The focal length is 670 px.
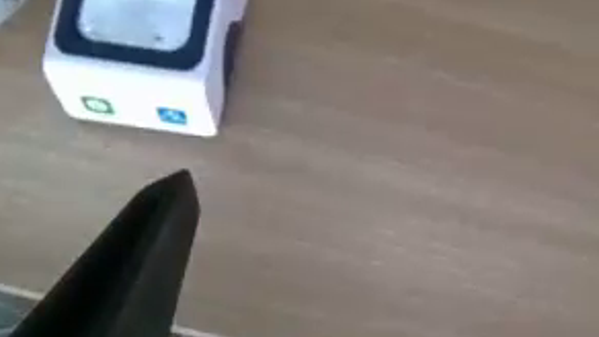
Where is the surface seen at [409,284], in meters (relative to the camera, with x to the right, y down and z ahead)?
(0.065, 0.068, 0.385)

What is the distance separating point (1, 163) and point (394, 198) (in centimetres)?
23.7

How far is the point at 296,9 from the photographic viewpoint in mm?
464

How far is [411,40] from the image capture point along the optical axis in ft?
1.484

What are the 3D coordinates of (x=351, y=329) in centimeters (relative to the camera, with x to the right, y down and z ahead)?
(3.0, 9.2, 37.6)

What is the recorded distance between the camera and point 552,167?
0.412 metres

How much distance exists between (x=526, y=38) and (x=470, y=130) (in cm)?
8.5

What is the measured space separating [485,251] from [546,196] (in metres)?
0.056

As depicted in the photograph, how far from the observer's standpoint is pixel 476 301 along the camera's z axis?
0.379 metres

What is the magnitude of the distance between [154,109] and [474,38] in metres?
0.214

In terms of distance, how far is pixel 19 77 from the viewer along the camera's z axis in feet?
1.498

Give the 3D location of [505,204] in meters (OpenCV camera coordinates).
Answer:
(0.129, 0.022, 0.403)

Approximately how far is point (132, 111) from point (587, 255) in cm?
29.2

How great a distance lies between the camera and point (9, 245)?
16.02 inches

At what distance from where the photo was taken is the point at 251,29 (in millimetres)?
458

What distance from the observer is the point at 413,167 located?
16.33 inches

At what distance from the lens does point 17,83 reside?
45.5 cm

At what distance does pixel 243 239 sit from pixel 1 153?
157mm
